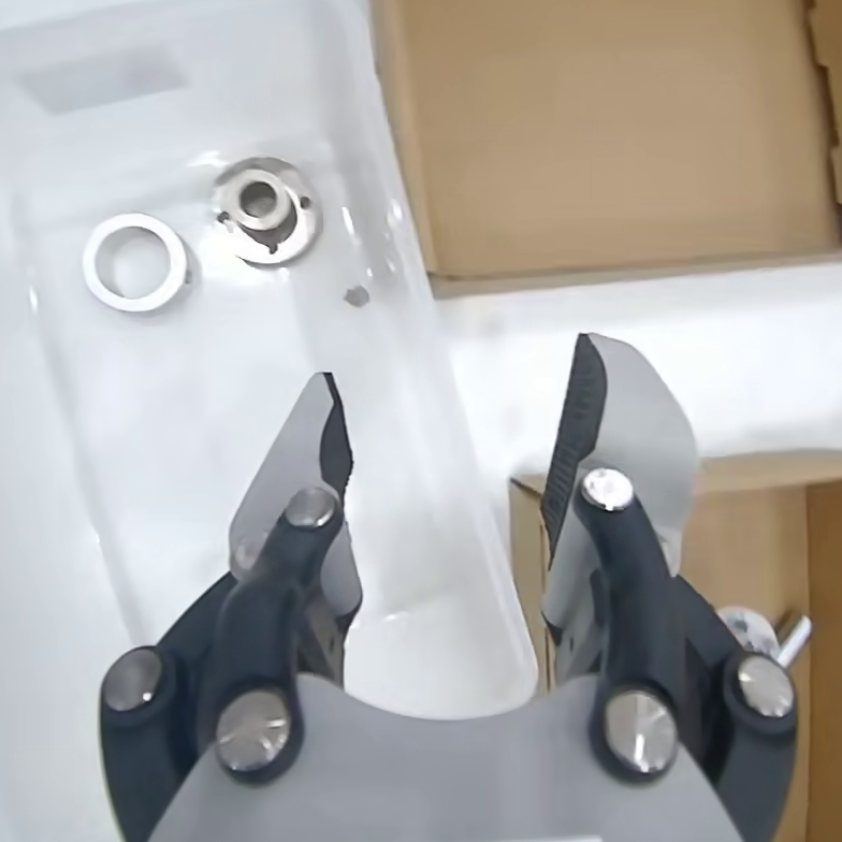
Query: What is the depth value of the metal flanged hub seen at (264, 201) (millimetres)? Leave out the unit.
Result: 277
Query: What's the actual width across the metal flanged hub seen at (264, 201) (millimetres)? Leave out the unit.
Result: 50
